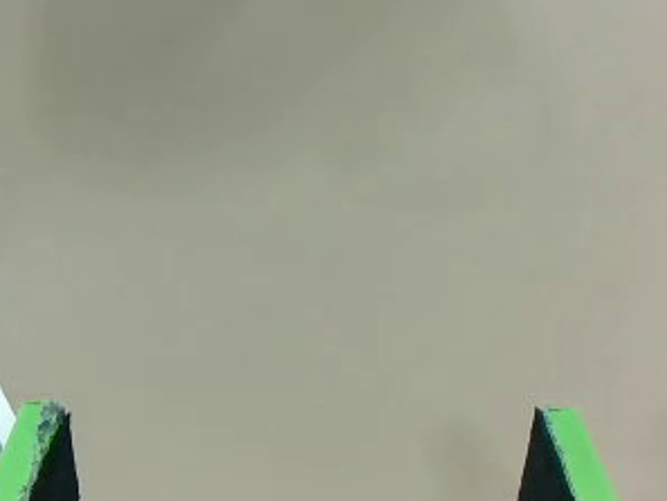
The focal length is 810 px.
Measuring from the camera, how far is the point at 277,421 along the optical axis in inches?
13.69

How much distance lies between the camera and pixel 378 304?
1.164 feet

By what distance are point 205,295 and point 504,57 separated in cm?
17.5

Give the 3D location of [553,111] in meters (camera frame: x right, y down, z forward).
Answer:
(0.103, -0.063, 0.367)

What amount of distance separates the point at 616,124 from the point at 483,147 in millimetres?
67

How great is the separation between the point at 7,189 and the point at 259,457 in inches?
6.58

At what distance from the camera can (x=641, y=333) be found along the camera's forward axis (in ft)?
1.169

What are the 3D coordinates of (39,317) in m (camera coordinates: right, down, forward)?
(-0.132, 0.032, 0.350)

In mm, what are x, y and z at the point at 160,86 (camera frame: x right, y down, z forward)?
(-79, -75, 364)

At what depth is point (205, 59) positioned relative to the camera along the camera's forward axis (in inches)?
14.39

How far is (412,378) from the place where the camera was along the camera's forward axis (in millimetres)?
352

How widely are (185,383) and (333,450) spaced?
0.071 metres

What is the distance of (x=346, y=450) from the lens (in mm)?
347

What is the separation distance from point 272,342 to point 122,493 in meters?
0.095

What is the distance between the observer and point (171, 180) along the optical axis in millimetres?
359

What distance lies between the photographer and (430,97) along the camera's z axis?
366 millimetres

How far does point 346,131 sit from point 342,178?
2.2 centimetres

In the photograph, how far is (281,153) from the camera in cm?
36.1
